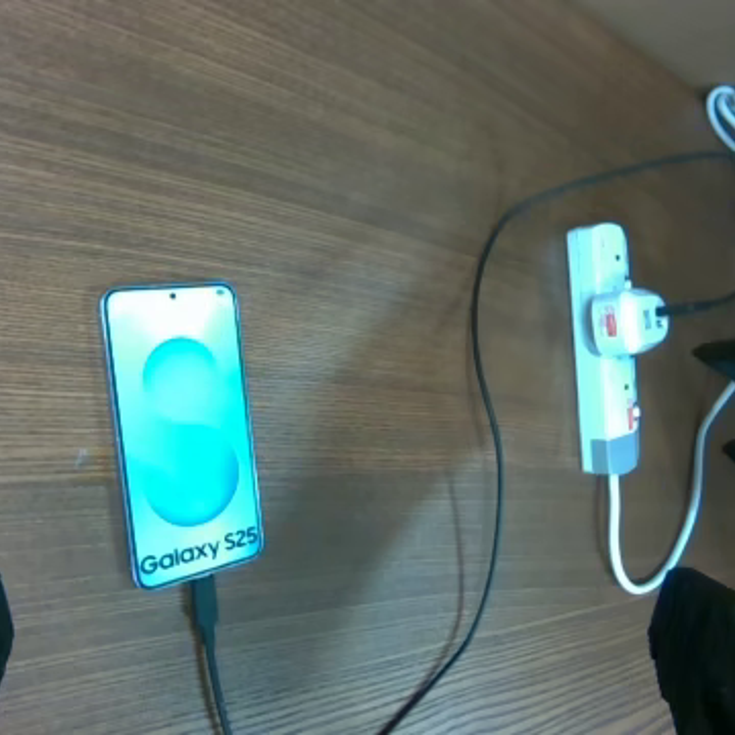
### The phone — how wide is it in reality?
6.8 cm

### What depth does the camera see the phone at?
32.9 cm

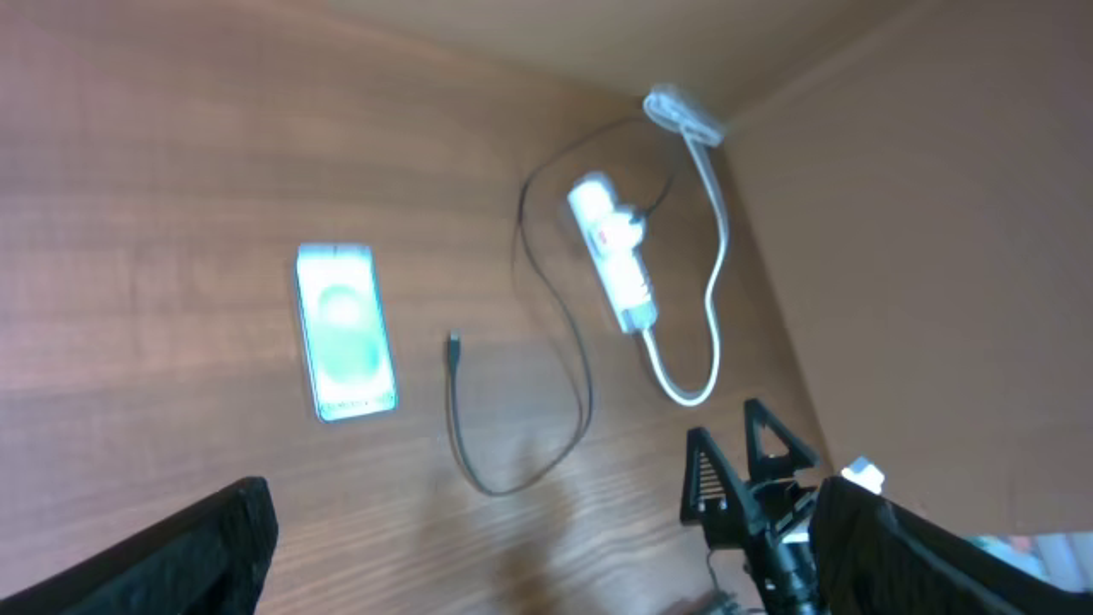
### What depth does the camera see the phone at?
48.3 cm

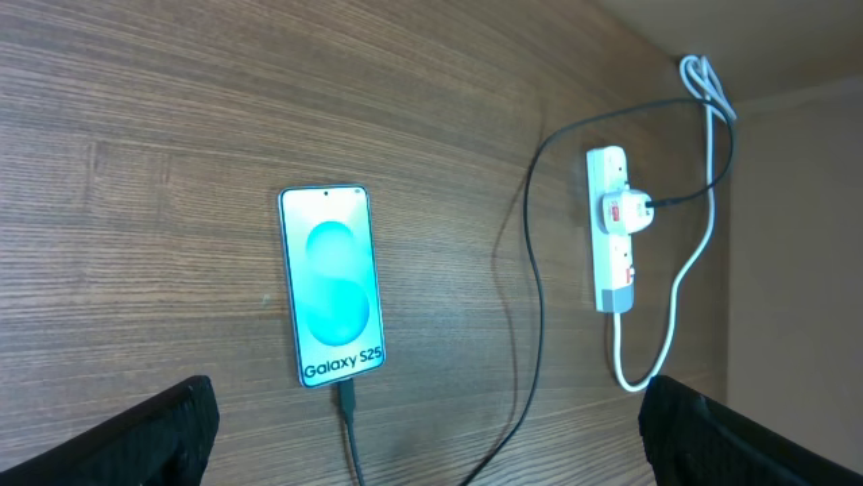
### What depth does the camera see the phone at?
32.8 cm

